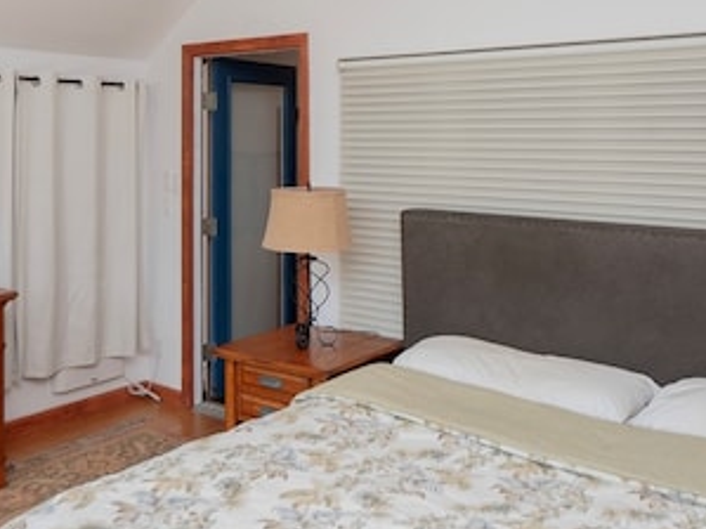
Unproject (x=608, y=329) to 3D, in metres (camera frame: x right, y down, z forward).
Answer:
(0.89, 0.22, 2.90)

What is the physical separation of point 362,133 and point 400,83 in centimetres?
30

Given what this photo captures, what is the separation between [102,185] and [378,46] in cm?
178

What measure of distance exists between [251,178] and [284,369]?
6.01 feet

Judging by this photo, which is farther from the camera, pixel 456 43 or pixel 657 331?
pixel 456 43

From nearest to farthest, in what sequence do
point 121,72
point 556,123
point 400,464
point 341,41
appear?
point 400,464, point 556,123, point 341,41, point 121,72

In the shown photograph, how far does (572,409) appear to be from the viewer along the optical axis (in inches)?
100

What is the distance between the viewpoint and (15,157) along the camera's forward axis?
3.96 meters

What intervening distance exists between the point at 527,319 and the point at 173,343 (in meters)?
2.34

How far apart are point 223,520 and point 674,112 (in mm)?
2071

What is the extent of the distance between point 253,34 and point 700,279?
7.93 ft

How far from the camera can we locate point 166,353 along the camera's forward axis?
15.5 feet

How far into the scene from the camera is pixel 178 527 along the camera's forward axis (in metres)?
1.77

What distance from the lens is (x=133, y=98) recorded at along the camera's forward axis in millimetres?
4429

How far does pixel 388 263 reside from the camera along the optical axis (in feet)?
12.0

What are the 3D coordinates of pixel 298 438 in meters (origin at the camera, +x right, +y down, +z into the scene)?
(-0.15, 0.48, 2.31)

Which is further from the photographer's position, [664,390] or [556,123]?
[556,123]

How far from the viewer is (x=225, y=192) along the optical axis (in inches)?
179

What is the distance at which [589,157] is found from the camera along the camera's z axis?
10.1 feet

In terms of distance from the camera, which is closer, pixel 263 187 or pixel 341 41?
pixel 341 41

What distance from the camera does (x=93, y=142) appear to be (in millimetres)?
4290

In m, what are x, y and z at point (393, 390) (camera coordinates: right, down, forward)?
(0.13, 0.40, 2.66)

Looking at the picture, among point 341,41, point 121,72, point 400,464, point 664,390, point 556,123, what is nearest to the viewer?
point 400,464
